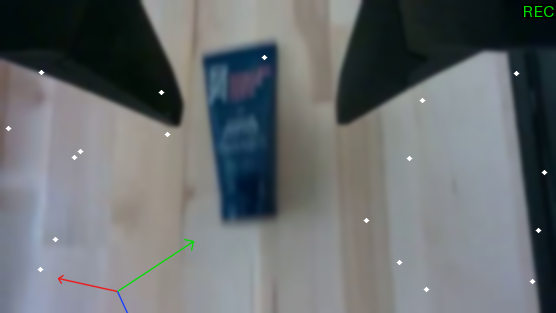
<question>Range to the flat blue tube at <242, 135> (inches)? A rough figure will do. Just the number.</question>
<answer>6</answer>
